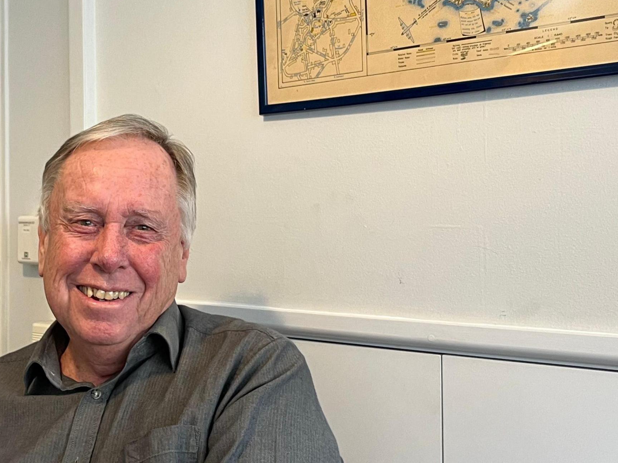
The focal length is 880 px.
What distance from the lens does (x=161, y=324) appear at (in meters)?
1.25

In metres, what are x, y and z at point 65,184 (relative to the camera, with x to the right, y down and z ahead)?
(-0.36, -0.07, 1.27)

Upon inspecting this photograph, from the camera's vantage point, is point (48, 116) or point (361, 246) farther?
point (48, 116)

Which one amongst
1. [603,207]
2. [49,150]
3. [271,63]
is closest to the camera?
[603,207]

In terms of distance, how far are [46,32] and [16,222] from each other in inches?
15.9

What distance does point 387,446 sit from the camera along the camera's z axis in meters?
1.33

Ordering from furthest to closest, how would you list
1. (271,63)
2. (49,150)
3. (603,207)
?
(49,150) → (271,63) → (603,207)

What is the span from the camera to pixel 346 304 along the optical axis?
4.57 feet

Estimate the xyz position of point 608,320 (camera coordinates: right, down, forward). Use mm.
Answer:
(374, 116, 1189)

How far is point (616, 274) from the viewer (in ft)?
3.88

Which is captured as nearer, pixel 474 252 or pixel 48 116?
pixel 474 252

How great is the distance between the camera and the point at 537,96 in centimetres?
125

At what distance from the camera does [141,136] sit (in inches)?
51.6

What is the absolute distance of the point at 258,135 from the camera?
4.90ft

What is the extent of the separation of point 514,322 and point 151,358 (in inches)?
19.8

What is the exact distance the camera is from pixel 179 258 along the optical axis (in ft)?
4.35

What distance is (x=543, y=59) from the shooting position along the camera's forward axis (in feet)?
4.04

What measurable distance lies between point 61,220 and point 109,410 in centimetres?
29

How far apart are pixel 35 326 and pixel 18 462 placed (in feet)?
1.94

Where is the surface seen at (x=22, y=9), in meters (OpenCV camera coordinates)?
(-0.61, -0.47, 1.83)

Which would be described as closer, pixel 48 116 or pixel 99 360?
pixel 99 360

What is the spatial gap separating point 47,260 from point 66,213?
0.28 ft

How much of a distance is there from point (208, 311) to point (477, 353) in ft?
1.60
